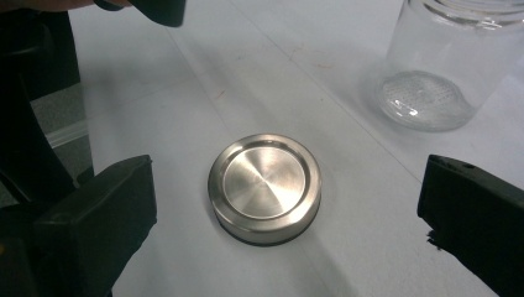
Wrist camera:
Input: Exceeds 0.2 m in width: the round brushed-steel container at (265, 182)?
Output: no
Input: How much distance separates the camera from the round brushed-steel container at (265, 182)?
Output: roughly 0.169 m
